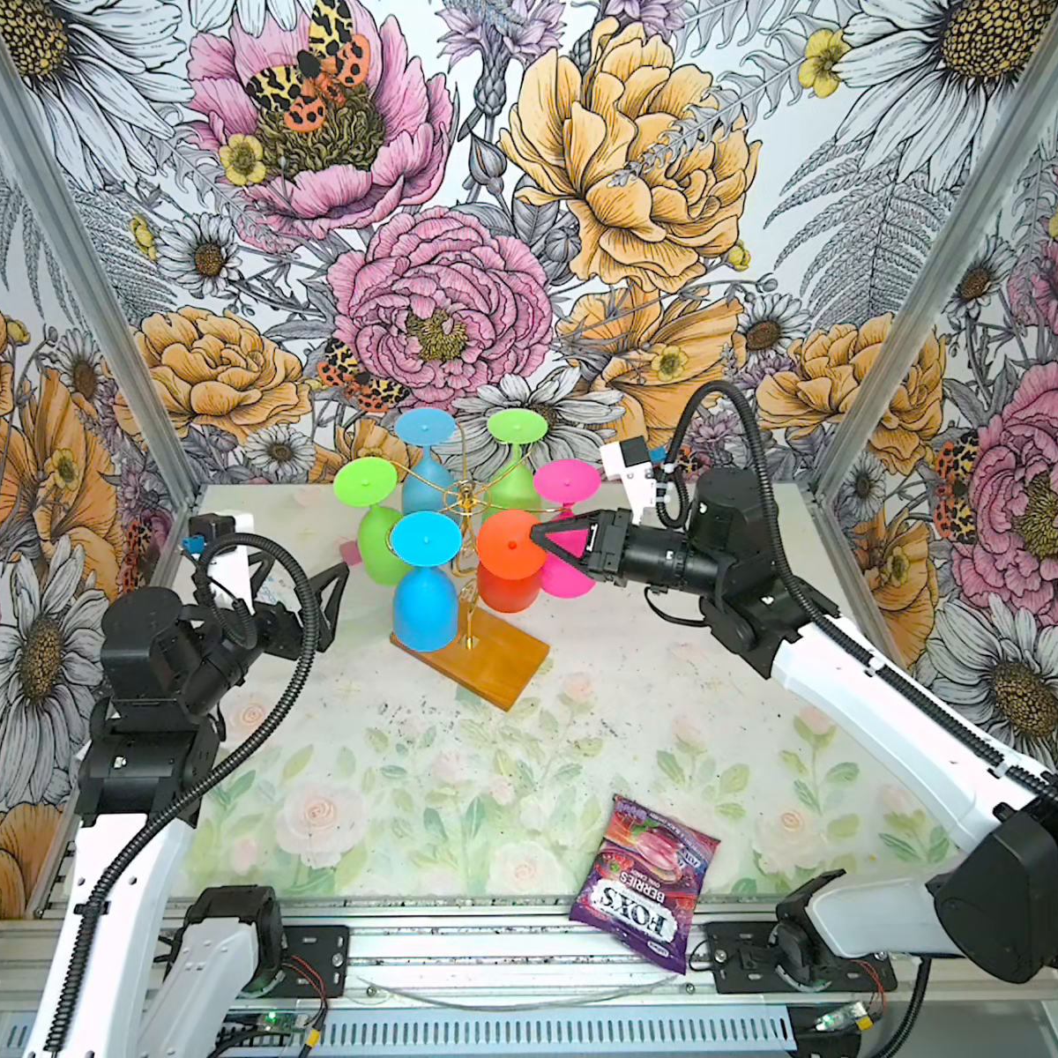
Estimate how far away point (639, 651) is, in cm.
102.6
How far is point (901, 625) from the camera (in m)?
1.078
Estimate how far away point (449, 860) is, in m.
0.830
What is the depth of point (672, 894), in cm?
78.1
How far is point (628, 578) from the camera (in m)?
0.668
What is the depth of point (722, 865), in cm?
82.2
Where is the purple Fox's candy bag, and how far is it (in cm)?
(644, 883), 78.9 cm
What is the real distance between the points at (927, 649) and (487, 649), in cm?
66.9
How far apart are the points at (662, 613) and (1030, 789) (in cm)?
29.1
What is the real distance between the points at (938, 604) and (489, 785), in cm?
71.2
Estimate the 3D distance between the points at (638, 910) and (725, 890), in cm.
11.8
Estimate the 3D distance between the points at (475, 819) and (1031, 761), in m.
0.593
